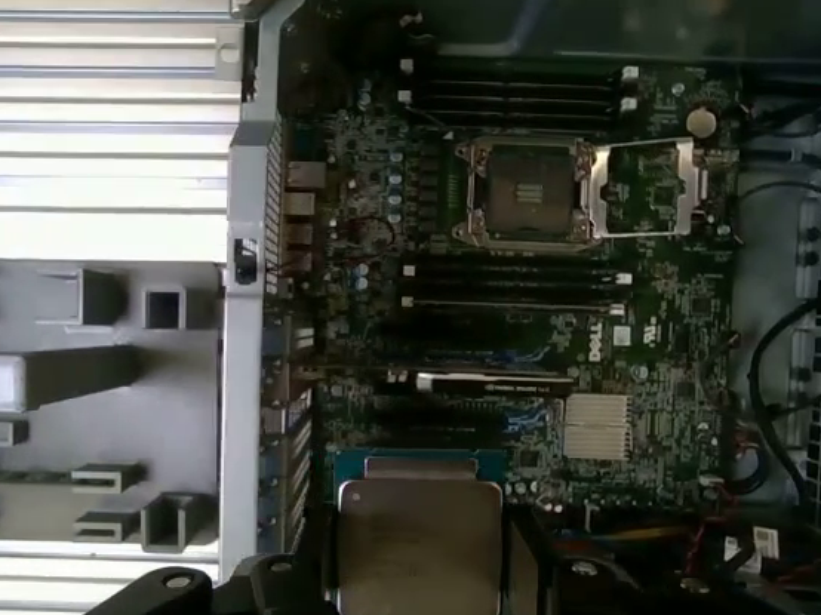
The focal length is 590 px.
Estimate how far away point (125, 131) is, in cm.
42.5
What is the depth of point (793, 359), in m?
0.421
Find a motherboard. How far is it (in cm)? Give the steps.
Pixel: (517, 286)
Opposite edges: (311, 305), (730, 284)
Size in pixels = sqrt((730 - 311)**2 + (305 - 284)**2) = 420 px
Real size ~ 29.1 cm
Depth = focal length * real size / size in pixels = 590 * 29.1 / 420 = 40.9 cm
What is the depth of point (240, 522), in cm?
25.8
